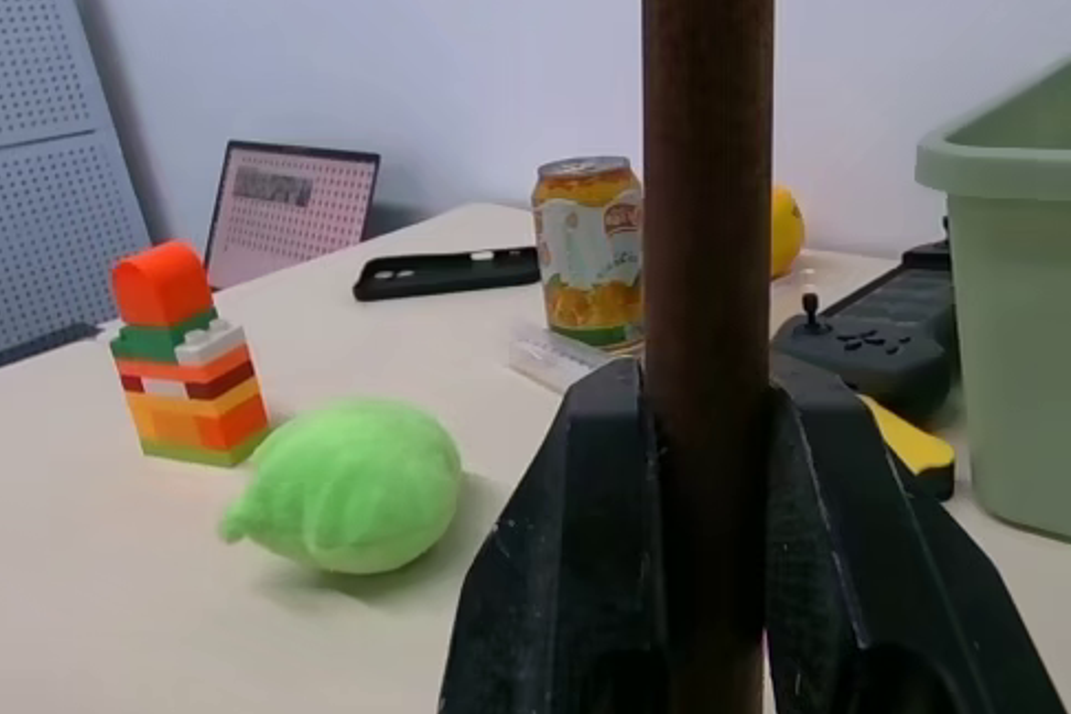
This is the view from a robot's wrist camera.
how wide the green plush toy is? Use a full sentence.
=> The span of the green plush toy from edge to edge is 8.0 centimeters.
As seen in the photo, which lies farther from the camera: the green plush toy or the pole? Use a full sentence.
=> Between the pole and the green plush toy, the one that lies farther from the camera is the green plush toy.
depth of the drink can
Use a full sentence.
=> Looking through the camera, the drink can is about 49.5 centimeters away.
